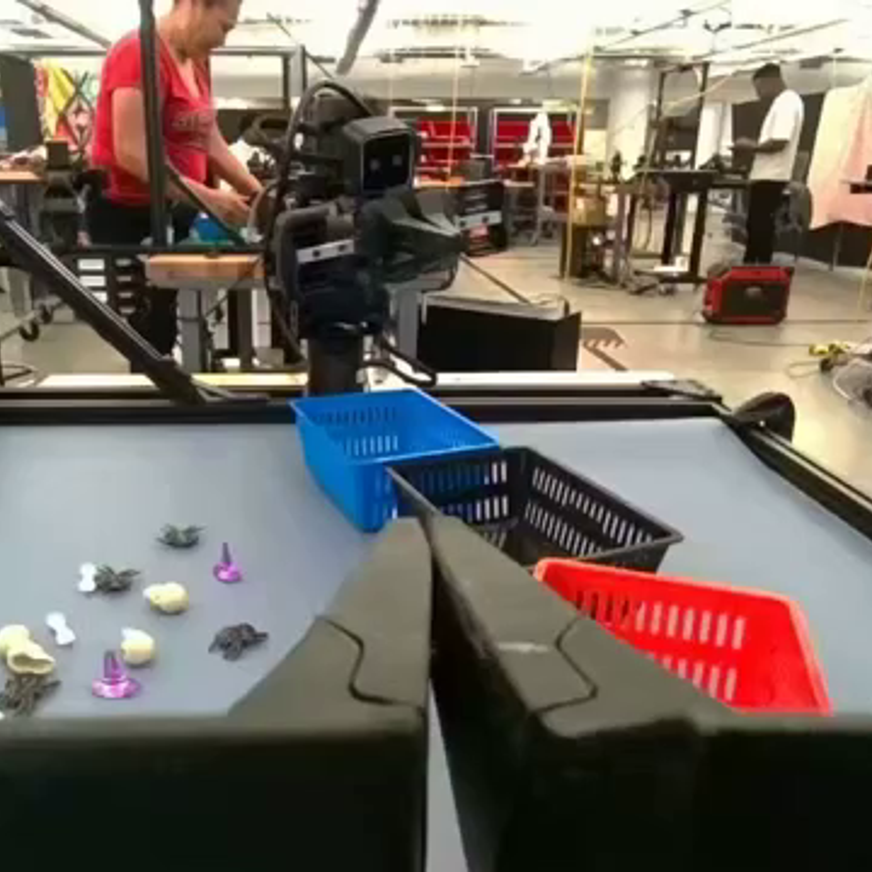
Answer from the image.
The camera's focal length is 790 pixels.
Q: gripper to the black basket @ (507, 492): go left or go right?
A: right
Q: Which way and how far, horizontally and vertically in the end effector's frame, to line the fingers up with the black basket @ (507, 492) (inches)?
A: 4.1 to the right, 6.8 down
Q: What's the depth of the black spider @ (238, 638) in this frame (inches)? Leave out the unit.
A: 16.3
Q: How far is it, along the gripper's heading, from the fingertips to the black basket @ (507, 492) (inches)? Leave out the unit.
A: 15.7
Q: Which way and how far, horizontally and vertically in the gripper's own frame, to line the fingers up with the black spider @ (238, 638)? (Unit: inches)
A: 2.6 to the left, 7.5 down
